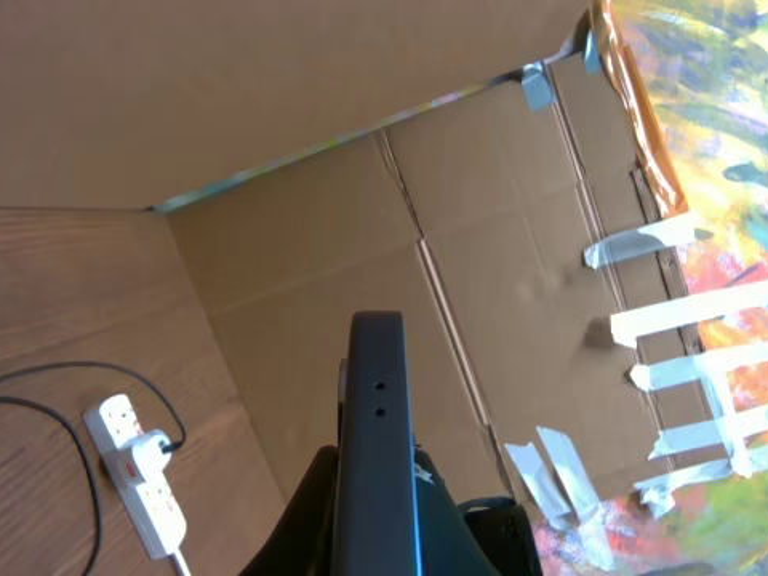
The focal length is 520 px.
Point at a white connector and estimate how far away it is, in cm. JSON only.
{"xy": [133, 456], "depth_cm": 60.3}
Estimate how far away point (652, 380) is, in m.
0.970
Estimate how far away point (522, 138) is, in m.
0.928
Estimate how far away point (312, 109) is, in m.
0.685
